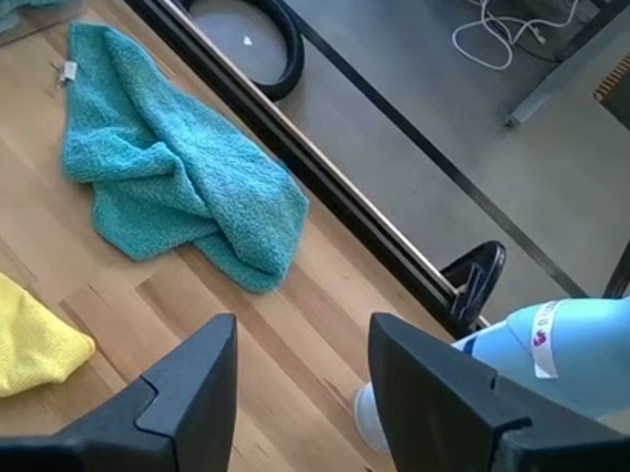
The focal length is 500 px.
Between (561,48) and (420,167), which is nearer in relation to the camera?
(420,167)

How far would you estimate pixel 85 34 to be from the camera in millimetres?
426

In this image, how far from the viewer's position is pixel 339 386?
1.243ft

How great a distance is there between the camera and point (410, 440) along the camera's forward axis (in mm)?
85

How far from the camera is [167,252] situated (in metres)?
0.370

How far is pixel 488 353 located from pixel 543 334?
3.4 centimetres

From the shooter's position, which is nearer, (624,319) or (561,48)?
(624,319)

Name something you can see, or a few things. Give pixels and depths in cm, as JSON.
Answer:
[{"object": "teal towel", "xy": [178, 166], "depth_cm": 35.9}, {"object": "spray bottle", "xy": [600, 340], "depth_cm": 22.2}]

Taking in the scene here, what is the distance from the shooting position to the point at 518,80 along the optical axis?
97.96 inches

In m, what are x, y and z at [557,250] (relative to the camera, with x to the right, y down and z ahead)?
(0.920, 0.058, 2.003)

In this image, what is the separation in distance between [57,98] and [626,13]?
9.248 ft

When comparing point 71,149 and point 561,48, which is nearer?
point 71,149

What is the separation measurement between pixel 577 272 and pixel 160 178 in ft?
6.488

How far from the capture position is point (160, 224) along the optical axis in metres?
0.363

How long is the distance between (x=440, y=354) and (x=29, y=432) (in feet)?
0.944

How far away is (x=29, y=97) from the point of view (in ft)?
1.255

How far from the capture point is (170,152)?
36.4 centimetres

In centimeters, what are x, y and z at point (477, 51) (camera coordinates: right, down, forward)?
(76.3, -87.8, 247.2)
